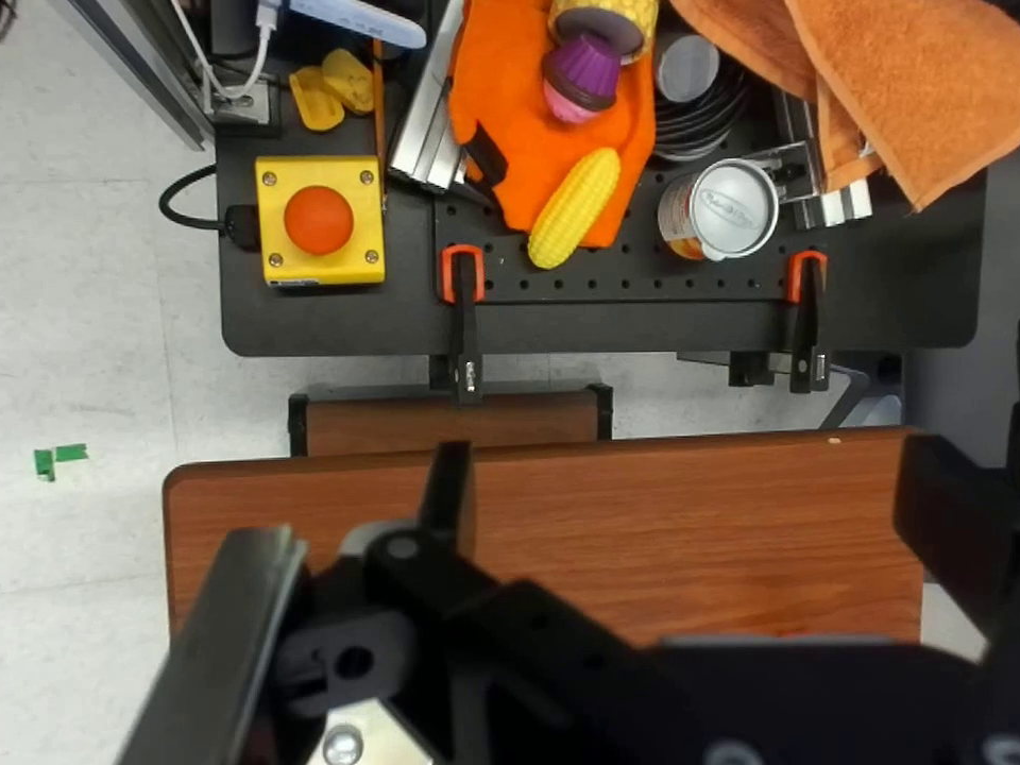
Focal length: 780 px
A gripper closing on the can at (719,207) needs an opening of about 85 mm.
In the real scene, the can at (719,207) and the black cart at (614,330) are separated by 120 mm, point to point.
